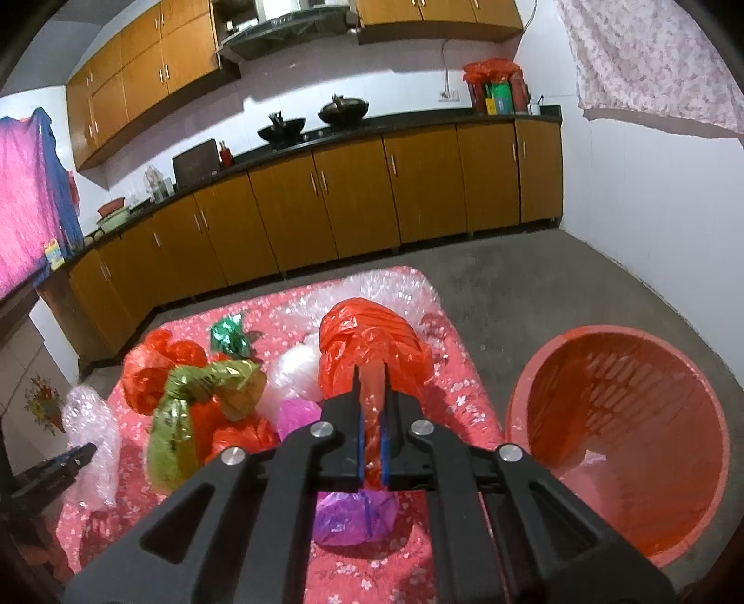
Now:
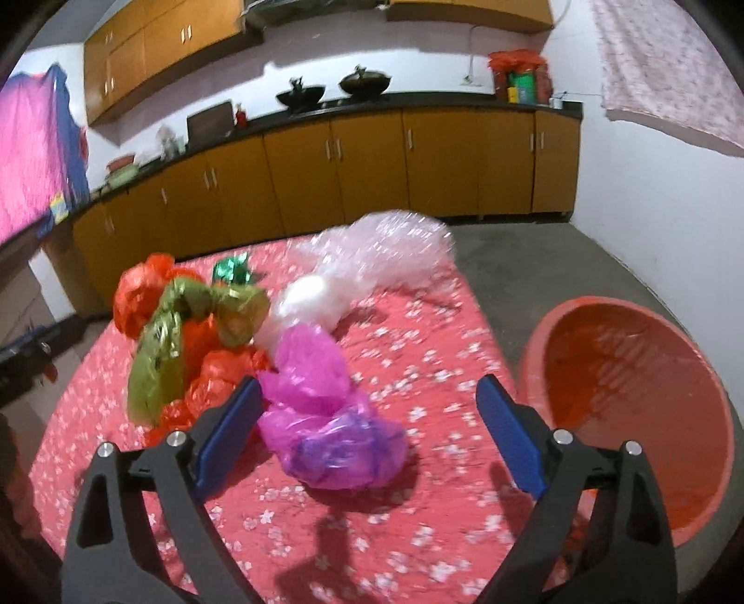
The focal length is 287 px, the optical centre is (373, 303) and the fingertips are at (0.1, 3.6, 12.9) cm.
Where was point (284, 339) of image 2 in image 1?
[283, 411]
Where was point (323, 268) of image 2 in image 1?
[312, 338]
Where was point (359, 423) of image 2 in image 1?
[352, 496]
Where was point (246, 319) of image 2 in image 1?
[246, 395]
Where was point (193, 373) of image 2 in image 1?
[205, 450]
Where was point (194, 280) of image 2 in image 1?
[194, 365]
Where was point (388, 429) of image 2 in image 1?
[378, 497]
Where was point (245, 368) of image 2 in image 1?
[250, 442]
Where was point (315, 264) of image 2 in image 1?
[306, 327]
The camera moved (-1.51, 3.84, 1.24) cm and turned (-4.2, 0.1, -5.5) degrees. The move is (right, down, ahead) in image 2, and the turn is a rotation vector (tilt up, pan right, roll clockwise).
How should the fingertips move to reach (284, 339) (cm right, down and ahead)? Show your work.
Same point in image 1: (283, 411)
Lens distortion: too large to triangulate
Depth by eye ≈ 19.7 cm
Right of the camera ≈ -6.4 cm
Down from the camera ≈ 2.6 cm
Offset = (right, down, depth) - fingertips = (-6.4, 2.6, 19.7) - (0.1, 3.6, 12.9) = (-6.5, -1.0, 6.8) cm
Is that point where the fingertips would close? no
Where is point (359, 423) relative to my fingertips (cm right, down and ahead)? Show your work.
Same point in image 1: (352, 496)
Lens distortion: too large to triangulate
Depth by eye ≈ 13.8 cm
Right of the camera ≈ -0.7 cm
Down from the camera ≈ 6.2 cm
Offset = (right, down, depth) - fingertips = (-0.7, 6.2, 13.8) - (0.1, 3.6, 12.9) = (-0.8, 2.6, 0.9) cm
Is that point where the fingertips would close? no
